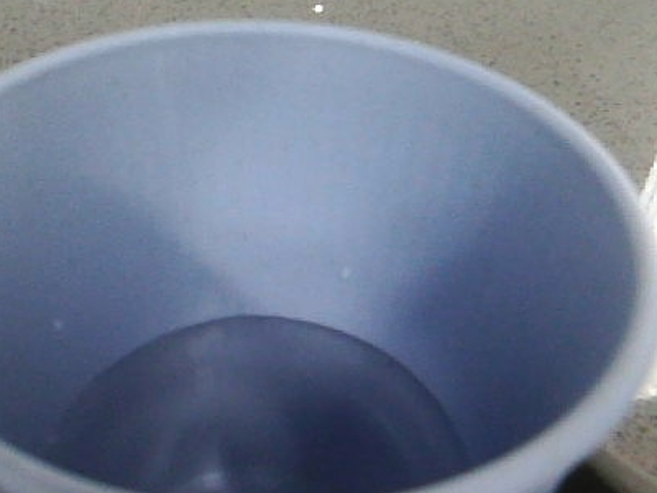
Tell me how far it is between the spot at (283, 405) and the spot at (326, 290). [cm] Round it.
2 centimeters.

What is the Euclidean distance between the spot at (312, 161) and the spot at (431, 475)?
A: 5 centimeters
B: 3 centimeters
A: 5 centimeters

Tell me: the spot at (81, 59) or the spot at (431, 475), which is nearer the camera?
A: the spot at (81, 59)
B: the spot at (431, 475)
A: the spot at (81, 59)

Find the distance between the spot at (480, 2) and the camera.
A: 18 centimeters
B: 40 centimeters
B: 40 centimeters

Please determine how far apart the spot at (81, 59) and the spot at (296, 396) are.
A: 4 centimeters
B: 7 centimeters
B: 7 centimeters

